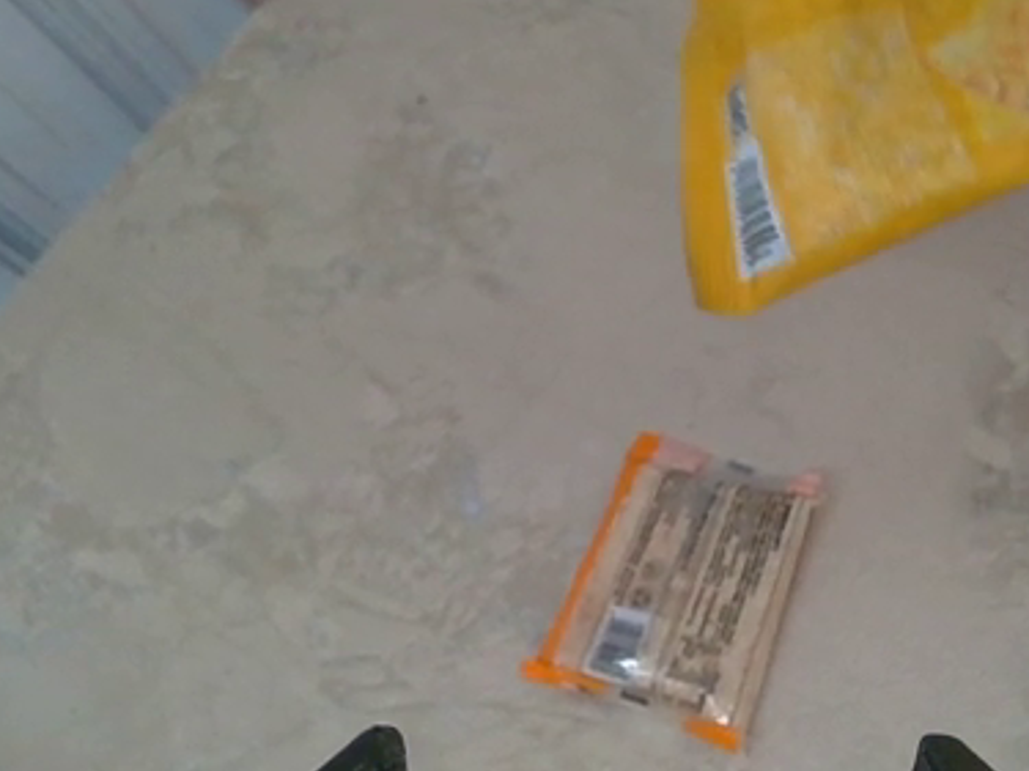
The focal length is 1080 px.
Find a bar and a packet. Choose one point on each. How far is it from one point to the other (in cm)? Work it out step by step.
Bar: pixel (681, 591), depth ≈ 36.1 cm
Packet: pixel (989, 48), depth ≈ 24.5 cm
Difference in the image plane ≈ 15.6 cm
Depth difference = 36.1 − 24.5 = 11.6 cm
Distance = √(difference in the image plane² + depth difference²) = √(15.6² + 11.6²) = 19.4 cm
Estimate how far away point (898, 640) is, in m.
0.35
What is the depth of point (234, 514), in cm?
45.9
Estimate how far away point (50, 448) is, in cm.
51.5
